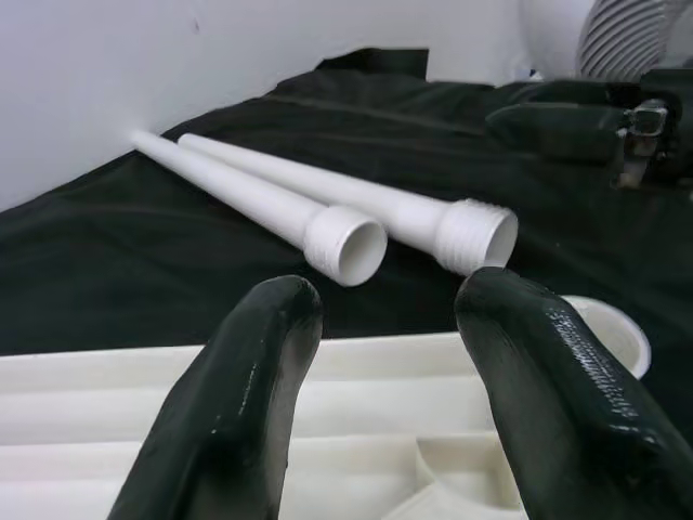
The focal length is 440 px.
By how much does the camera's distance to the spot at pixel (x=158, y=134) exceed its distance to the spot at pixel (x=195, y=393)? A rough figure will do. It's 45 centimetres farther away.
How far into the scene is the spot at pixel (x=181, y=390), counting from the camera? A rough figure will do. Roughly 6 centimetres from the viewpoint.
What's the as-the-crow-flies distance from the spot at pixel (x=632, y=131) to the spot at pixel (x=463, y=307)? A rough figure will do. Roughly 16 centimetres in a straight line.
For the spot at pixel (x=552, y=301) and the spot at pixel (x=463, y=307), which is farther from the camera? I think the spot at pixel (x=463, y=307).
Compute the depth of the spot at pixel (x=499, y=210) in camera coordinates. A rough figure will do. Its depth is about 27 centimetres.
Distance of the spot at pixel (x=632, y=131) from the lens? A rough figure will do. It's about 20 centimetres away.
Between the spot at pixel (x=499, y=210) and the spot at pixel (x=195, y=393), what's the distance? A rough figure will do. They're about 24 centimetres apart.
